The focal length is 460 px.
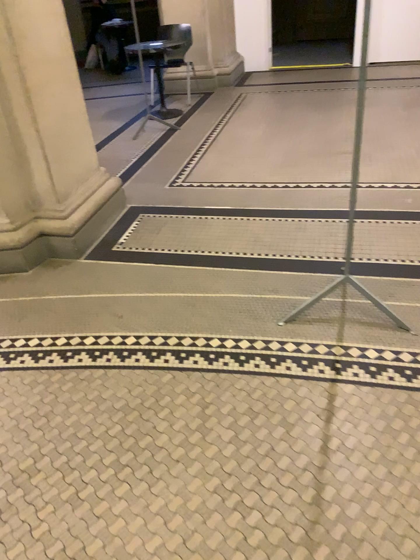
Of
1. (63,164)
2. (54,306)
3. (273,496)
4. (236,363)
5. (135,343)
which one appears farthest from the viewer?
(63,164)

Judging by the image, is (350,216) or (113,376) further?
(350,216)

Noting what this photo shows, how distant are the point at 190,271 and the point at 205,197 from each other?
37.9 inches

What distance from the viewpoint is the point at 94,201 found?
2852 millimetres

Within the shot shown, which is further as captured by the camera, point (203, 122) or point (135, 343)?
point (203, 122)

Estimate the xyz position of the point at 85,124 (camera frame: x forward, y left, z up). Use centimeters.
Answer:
(280, 75, 90)

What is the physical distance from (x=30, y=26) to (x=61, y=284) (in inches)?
50.3

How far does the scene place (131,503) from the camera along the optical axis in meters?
1.37

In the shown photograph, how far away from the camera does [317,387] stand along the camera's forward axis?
1691mm

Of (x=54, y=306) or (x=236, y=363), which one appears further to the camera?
(x=54, y=306)

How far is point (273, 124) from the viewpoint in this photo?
4578mm

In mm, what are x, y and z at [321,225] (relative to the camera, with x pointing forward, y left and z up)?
(2734, -663, 286)

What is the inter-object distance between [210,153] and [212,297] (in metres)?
2.14

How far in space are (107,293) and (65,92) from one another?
3.76 feet

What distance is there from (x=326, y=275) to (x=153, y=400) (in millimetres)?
1066

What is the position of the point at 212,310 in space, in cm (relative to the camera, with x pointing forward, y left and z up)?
(212, -1, -17)

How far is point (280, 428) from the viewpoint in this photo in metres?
1.55

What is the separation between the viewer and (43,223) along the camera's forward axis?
2553 mm

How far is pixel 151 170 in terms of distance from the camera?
3.76 metres

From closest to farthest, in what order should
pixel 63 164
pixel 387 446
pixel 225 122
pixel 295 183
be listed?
pixel 387 446, pixel 63 164, pixel 295 183, pixel 225 122

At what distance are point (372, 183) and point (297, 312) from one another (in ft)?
4.99

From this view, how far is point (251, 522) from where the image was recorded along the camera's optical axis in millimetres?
1289

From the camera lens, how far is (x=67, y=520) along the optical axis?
4.41 ft
